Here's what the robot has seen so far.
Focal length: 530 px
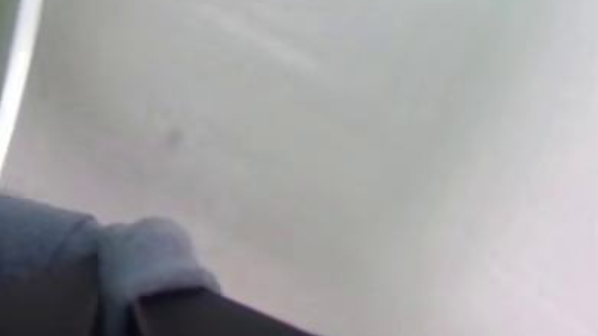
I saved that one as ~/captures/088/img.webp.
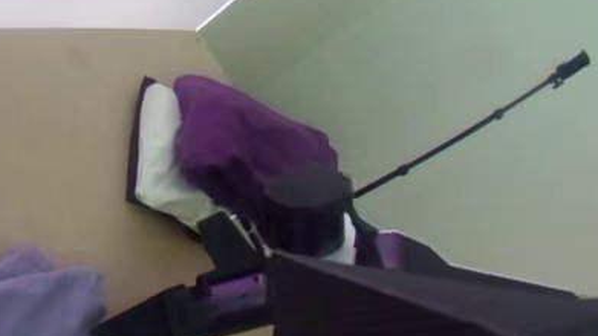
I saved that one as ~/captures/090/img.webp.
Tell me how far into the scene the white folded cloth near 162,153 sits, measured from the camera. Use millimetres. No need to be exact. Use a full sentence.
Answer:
Relative to the camera, the white folded cloth near 162,153 sits at a depth of 565 millimetres.
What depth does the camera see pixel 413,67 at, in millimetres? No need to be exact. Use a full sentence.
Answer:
Pixel 413,67 lies at roughly 2058 millimetres from the camera.
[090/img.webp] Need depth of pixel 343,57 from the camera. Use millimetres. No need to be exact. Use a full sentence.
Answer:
Pixel 343,57 is at a depth of 2135 millimetres.
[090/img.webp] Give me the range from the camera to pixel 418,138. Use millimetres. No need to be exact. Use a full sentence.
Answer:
The depth of pixel 418,138 is 2116 millimetres.
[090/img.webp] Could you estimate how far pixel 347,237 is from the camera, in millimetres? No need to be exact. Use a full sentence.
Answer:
The distance between the lens and pixel 347,237 is 407 millimetres.
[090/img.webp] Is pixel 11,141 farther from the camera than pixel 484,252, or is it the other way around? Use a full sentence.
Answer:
For pixel 11,141 versus pixel 484,252, the deeper object is pixel 484,252.
